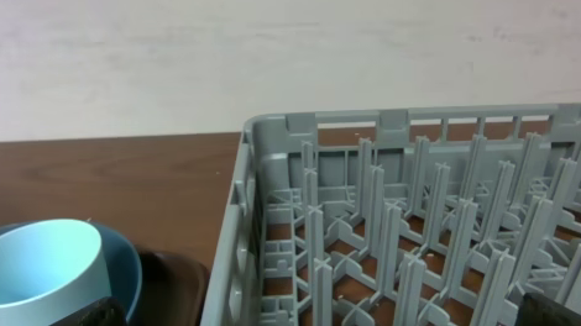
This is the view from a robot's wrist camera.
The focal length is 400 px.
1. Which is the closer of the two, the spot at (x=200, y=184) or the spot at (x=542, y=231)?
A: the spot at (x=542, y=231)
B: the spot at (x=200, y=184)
A
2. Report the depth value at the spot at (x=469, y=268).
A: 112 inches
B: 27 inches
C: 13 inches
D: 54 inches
C
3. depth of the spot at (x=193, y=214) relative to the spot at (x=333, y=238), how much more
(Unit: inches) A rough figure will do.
3 inches.
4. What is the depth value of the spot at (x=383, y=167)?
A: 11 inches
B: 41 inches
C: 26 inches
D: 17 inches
D
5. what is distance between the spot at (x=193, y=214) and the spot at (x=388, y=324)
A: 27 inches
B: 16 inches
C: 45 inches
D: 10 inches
D
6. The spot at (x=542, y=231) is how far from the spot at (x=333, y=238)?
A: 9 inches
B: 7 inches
B
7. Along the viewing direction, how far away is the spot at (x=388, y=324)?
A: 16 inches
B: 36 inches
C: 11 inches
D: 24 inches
C
